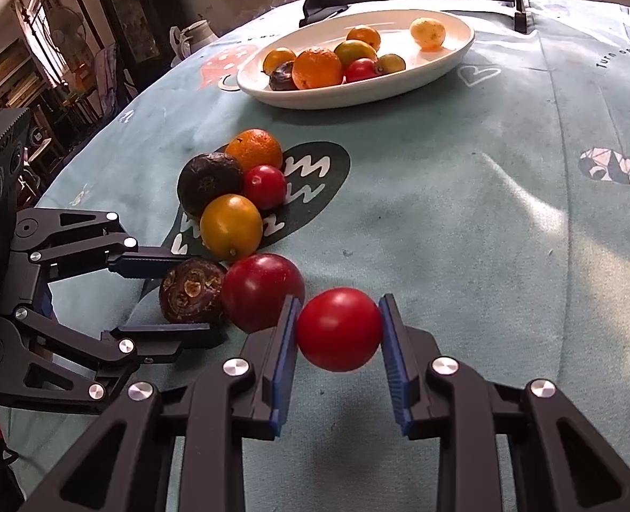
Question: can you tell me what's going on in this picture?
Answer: a black gripper holds a round red fruit above a table with a blue-green cloth, with another gripper at the left, a small pile of fruit and a white plate of more fruit nearby.

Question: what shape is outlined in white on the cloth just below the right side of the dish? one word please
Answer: heart

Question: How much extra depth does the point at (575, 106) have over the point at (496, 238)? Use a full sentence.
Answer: Compared with the point at (496, 238), the point at (575, 106) is farther from the lens by 0.026 m.

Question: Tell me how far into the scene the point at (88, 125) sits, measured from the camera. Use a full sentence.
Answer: Seen from the camera, the point at (88, 125) lies at a depth of 2.605 m.

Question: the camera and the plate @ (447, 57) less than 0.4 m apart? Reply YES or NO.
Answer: YES

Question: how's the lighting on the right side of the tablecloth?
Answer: patches of bright light

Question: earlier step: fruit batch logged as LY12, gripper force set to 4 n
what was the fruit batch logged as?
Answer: the fruit batch was logged as LY12.

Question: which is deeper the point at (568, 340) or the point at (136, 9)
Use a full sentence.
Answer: Comparing the point at (568, 340) with the point at (136, 9), the object at greater depth is the point at (136, 9).

